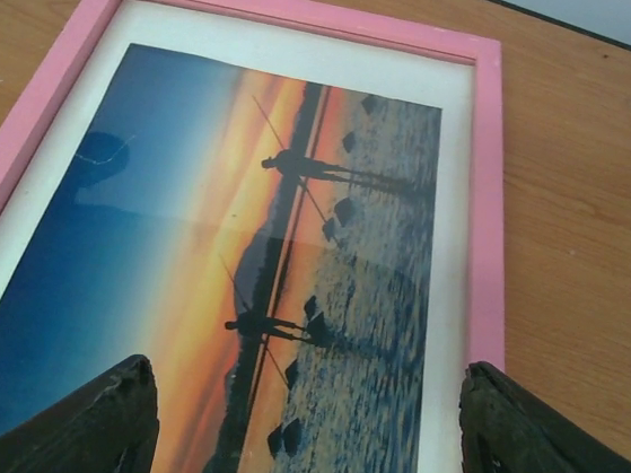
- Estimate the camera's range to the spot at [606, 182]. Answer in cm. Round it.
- approximately 35 centimeters
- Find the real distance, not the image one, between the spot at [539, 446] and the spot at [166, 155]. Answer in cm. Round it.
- approximately 29 centimeters
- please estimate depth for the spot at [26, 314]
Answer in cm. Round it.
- approximately 25 centimeters
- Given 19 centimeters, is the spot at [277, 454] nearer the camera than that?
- no
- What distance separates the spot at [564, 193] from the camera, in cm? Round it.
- approximately 34 centimeters
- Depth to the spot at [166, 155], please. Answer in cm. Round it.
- approximately 31 centimeters
